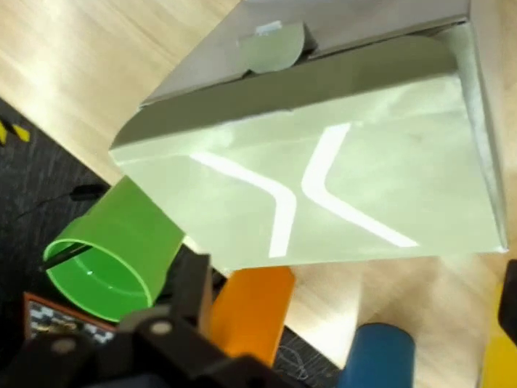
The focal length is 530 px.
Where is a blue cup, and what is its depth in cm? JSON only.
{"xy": [377, 363], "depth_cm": 51.6}
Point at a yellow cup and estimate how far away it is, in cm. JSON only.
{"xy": [510, 363], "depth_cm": 38.9}
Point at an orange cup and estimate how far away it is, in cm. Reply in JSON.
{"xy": [252, 312], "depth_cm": 48.7}
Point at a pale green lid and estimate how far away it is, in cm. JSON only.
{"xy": [303, 174], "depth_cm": 22.5}
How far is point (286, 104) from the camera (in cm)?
20.3
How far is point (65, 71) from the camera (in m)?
0.469
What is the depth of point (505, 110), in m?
0.366
